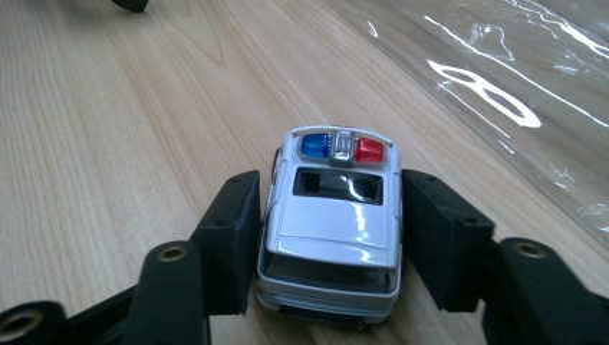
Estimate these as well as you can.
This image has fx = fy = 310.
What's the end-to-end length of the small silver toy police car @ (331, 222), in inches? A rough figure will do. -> Maybe 2 in.
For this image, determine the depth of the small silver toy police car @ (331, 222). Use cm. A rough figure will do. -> Looks like 8 cm.
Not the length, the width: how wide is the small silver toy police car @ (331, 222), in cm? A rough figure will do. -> Best guess: 3 cm.
